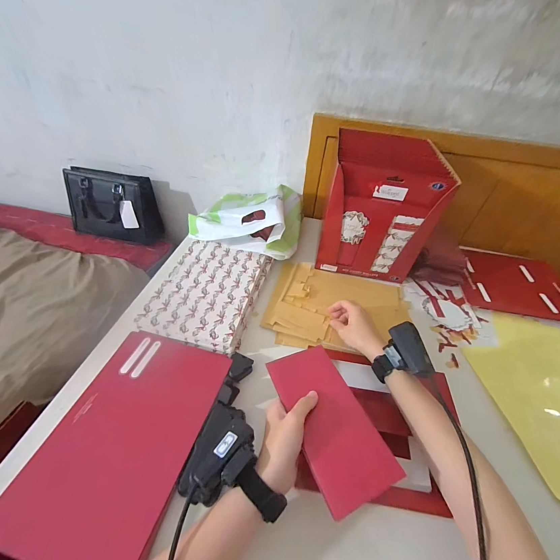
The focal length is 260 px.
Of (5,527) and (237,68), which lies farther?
(237,68)

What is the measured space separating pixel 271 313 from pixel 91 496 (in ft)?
1.143

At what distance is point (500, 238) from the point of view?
28.95 inches

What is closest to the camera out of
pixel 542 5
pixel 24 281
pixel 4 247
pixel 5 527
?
pixel 5 527

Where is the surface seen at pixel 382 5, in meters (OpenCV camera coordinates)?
(0.195, -0.520, 0.501)

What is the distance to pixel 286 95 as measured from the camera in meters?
0.628

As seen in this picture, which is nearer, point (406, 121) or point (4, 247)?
point (406, 121)

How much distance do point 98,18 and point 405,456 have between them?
1062 mm

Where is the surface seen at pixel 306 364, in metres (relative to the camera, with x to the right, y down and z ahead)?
(0.038, 0.118, 0.370)

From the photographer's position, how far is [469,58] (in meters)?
0.522

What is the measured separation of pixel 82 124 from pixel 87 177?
0.146 meters

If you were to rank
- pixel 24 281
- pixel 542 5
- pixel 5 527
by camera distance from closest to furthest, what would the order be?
pixel 5 527 → pixel 542 5 → pixel 24 281

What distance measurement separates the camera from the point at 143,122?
2.441ft

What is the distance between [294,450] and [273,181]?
0.667 meters

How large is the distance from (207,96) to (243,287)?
0.512 meters

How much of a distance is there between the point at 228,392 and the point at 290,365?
10.0cm

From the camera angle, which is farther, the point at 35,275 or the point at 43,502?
the point at 35,275

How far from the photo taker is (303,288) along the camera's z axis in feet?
1.818

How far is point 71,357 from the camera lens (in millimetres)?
573

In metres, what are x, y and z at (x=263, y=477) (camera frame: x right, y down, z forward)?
(-0.017, 0.202, 0.270)

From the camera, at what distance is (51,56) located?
67.2cm

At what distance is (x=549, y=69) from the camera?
20.21 inches

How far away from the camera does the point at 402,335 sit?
360 mm
